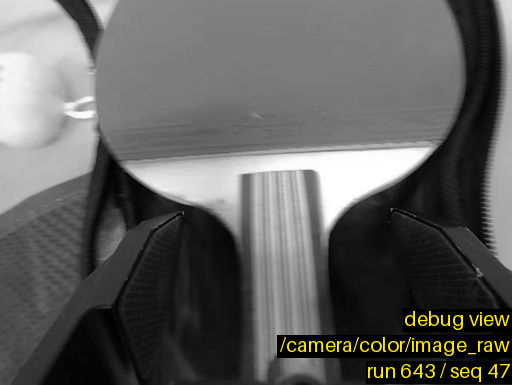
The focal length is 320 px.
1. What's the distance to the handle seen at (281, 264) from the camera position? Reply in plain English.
Somewhere near 0.097 metres.
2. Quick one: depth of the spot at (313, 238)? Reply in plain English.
Looks like 0.099 metres.
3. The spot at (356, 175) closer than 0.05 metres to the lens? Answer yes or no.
no
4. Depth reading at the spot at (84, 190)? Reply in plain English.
Its depth is about 0.144 metres.
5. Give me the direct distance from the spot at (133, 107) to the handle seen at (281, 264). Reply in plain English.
0.081 metres
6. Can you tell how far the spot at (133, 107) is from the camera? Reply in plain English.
That's 0.121 metres.
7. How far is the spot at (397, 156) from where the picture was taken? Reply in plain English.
Looks like 0.109 metres.
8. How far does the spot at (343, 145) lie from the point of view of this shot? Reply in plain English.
Roughly 0.110 metres from the viewpoint.
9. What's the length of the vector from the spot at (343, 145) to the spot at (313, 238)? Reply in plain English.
The distance is about 0.035 metres.
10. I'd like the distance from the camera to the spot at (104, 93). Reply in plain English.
0.123 metres or so.
